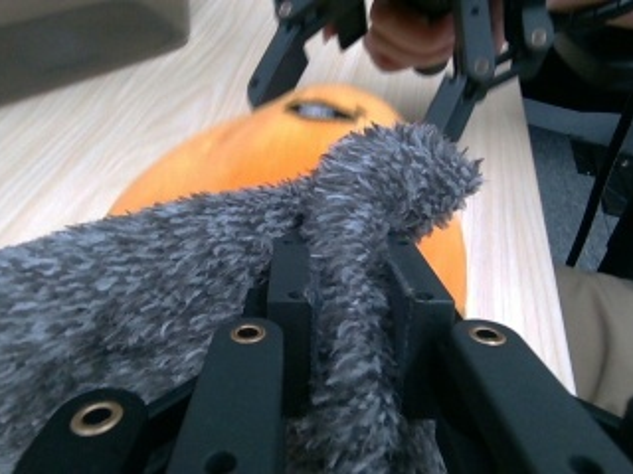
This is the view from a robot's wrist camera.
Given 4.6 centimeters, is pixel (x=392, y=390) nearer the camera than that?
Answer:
no
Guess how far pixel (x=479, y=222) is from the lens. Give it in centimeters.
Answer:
Looks like 25.0 centimeters.
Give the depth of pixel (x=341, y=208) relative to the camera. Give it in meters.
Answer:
I'd estimate 0.088 meters.
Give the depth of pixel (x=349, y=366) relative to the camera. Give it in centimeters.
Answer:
The depth is 7.2 centimeters.
